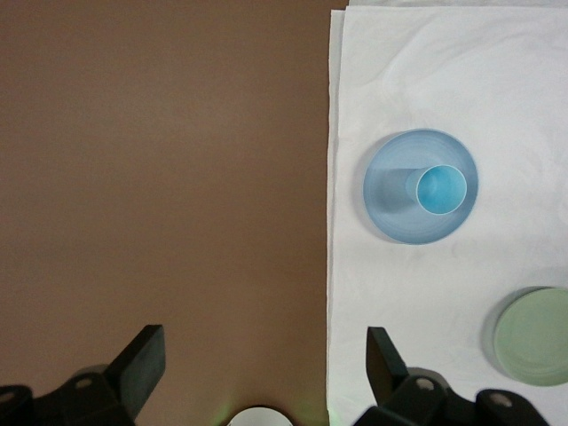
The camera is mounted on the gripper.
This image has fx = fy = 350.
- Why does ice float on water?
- Ice is less dense than liquid water.
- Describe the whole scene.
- The view looks down on a plain brown surface on the left and a white cloth on the right. A blue plate holding a blue cup rests on the cloth, with a pale green round plate near the right edge. Two black gripper fingers reach in from the bottom, with a white round object partly visible between them.
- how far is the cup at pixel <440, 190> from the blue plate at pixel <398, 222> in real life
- 8.8 cm
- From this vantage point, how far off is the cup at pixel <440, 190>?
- 56.4 cm
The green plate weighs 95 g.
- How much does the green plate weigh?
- 95 g
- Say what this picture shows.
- A blue cup on a blue plate and a green plate sit on a white cloth beside a brown surface, with black gripper parts at the bottom.
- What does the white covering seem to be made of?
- Fabric, perhaps cotton
